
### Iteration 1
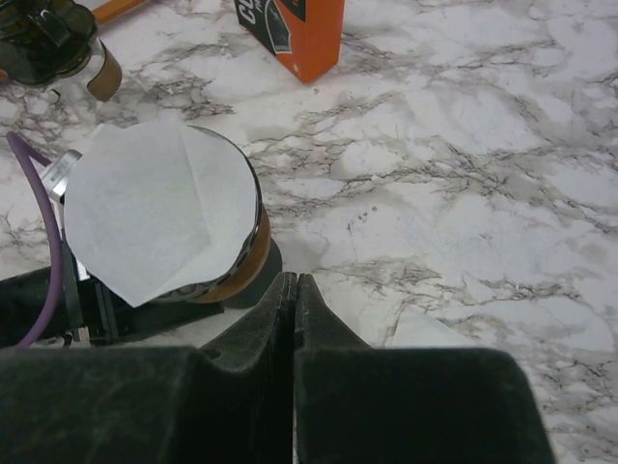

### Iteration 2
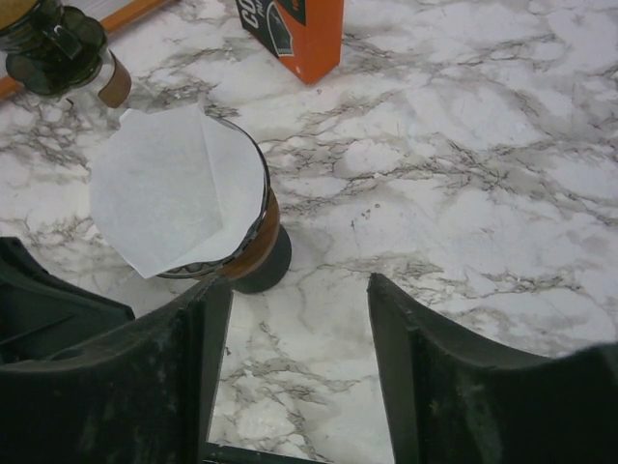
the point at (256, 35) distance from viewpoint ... 49.4 centimeters
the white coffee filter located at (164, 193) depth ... 22.6 centimeters
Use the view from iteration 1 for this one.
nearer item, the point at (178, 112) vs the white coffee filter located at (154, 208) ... The white coffee filter located at (154, 208)
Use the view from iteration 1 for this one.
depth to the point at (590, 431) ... 35.8 centimeters
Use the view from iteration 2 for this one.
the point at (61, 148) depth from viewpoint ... 49.0 centimeters
